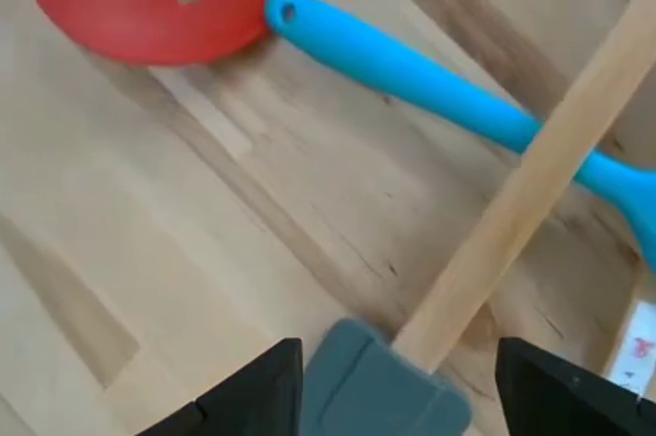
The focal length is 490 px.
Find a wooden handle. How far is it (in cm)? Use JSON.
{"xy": [477, 271], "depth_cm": 16.1}
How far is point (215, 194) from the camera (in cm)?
20.3
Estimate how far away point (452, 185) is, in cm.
17.8
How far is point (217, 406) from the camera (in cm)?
7.2
